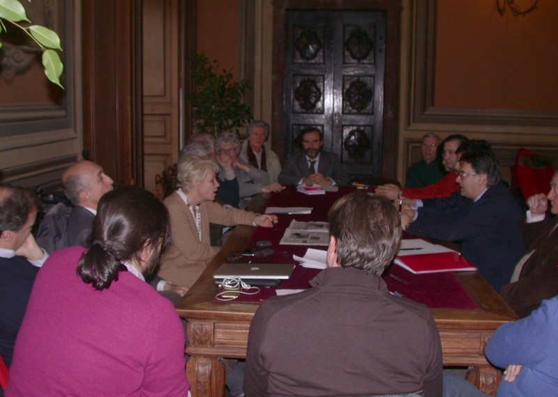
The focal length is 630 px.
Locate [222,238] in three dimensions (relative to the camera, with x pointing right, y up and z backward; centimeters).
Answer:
(-40, -28, -443)

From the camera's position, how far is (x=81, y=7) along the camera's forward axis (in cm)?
428

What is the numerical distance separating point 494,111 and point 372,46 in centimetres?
164

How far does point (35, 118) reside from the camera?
12.2 feet

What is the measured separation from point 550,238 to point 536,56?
219 inches

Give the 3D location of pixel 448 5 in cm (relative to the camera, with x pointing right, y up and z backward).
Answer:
(197, 224, -728)

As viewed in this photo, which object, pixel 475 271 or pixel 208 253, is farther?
pixel 208 253

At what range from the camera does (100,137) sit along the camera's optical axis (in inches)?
184

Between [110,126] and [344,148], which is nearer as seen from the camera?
[110,126]

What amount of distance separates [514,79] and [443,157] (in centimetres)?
323

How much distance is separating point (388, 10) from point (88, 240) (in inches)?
251

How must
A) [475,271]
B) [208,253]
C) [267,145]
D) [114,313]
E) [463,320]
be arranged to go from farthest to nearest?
[267,145]
[208,253]
[475,271]
[463,320]
[114,313]

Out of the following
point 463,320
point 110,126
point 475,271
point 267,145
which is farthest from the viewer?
point 267,145

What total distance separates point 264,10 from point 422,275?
5.64 m

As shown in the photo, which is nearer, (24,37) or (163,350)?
(163,350)

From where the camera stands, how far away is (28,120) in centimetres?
363

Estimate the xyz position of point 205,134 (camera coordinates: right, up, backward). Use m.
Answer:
(-0.60, 0.52, -5.11)

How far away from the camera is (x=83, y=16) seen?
4340mm

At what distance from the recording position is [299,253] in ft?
9.21

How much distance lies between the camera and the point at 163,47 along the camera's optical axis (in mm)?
6777

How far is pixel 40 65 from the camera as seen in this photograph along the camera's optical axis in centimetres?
374

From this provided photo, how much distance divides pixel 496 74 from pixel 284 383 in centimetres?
666

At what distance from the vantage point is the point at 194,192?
327 centimetres
